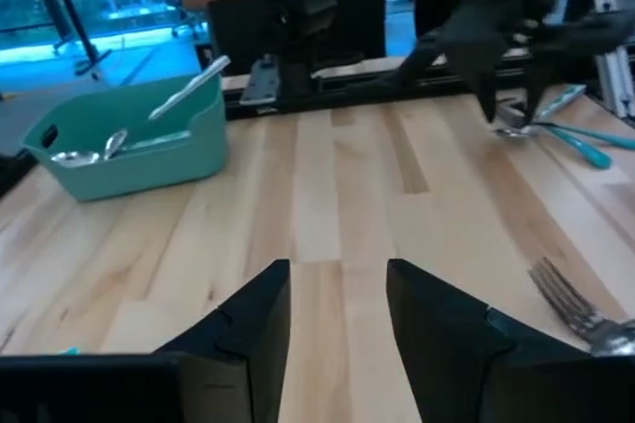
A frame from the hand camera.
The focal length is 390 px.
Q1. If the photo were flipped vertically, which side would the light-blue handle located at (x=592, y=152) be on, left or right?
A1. right

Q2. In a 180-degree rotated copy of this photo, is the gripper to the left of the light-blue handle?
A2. no

